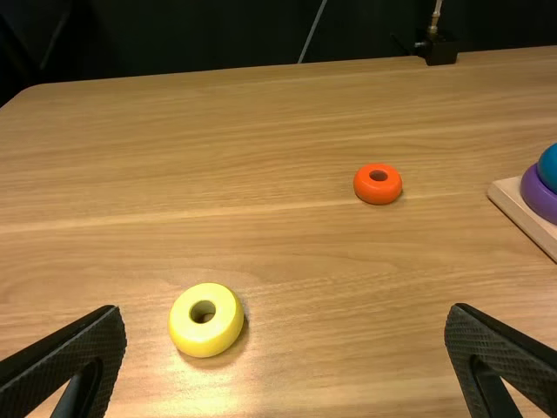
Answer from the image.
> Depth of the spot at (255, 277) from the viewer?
26 centimetres, roughly.
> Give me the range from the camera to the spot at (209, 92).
51 centimetres, roughly.
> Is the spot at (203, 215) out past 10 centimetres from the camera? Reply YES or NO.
YES.
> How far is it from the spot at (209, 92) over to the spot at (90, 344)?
Roughly 49 centimetres.
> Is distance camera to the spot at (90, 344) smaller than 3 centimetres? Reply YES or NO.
NO.
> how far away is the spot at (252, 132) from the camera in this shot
42 centimetres or so.
